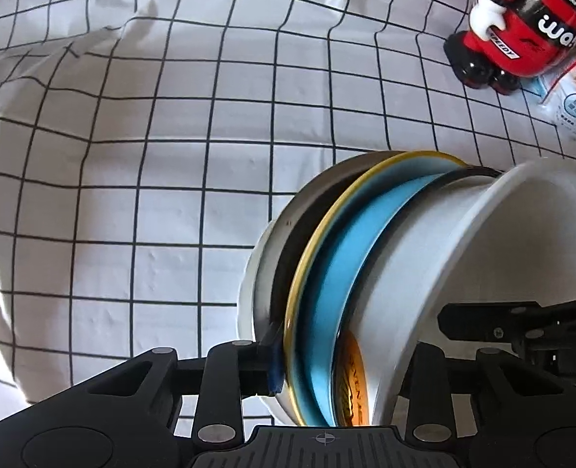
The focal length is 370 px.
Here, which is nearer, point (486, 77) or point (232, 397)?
point (232, 397)

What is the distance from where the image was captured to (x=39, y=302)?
212 mm

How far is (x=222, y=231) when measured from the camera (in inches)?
9.87

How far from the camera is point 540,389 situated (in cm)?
6.7

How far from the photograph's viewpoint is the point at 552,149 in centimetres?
33.1

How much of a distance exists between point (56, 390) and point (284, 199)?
0.216 meters

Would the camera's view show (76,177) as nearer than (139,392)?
No

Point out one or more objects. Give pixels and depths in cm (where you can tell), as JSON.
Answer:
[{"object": "outermost white plate", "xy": [249, 278]}, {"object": "dark plate", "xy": [280, 278]}, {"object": "deep white plastic bowl", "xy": [533, 254], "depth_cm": 14.5}, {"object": "black grid", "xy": [126, 161], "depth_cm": 24.9}]

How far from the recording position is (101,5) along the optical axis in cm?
24.9

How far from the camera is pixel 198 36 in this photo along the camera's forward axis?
27.6 centimetres

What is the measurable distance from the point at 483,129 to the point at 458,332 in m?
0.252

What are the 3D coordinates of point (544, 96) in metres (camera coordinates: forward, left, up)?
(0.320, -0.286, 0.160)

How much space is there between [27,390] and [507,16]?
46.3cm

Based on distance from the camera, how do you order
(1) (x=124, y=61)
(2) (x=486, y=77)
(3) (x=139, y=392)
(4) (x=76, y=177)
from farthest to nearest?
(2) (x=486, y=77) → (1) (x=124, y=61) → (4) (x=76, y=177) → (3) (x=139, y=392)

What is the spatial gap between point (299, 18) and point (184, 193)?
0.180m

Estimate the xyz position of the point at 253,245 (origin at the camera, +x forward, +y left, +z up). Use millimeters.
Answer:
(252, 24, -8)

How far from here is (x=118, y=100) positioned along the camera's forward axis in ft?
0.849

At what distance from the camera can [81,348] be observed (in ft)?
0.700
